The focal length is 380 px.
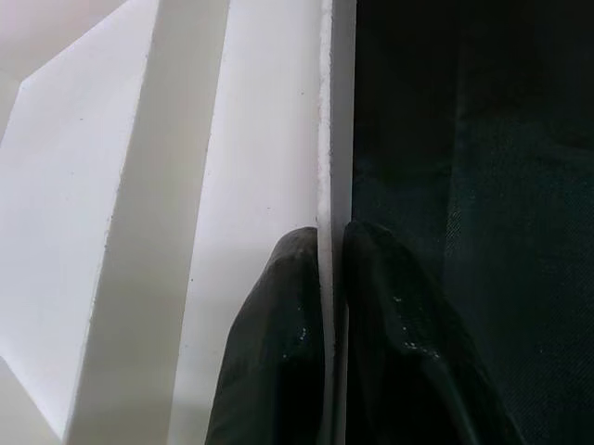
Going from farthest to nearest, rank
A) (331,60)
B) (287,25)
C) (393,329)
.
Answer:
(287,25) → (331,60) → (393,329)

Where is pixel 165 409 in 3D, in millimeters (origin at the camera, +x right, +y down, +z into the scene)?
(-44, 61, 122)

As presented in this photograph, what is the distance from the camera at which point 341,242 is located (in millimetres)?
87

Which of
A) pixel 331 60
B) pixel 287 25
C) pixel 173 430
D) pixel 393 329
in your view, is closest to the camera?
pixel 393 329

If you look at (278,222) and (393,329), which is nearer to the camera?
(393,329)

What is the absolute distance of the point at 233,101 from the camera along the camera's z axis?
0.537 feet

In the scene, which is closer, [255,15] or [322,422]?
[322,422]

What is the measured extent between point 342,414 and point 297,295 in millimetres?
29

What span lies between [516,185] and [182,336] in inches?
4.74

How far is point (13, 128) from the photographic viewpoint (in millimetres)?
270

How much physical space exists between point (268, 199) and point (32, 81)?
0.788ft

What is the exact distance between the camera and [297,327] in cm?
6.2

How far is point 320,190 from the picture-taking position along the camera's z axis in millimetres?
87

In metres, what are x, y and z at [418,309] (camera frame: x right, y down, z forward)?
(0.020, 0.015, 0.063)

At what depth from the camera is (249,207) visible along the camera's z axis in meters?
0.145

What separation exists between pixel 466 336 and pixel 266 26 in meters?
0.160

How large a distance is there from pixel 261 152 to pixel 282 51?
0.047m

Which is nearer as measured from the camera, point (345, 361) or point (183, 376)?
point (345, 361)

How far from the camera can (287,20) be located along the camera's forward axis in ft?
0.542

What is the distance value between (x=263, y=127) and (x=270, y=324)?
0.107 metres

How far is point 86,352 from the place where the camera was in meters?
0.111

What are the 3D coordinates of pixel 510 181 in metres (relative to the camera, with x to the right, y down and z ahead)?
(0.066, -0.013, 0.118)

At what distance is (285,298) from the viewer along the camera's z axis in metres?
0.066
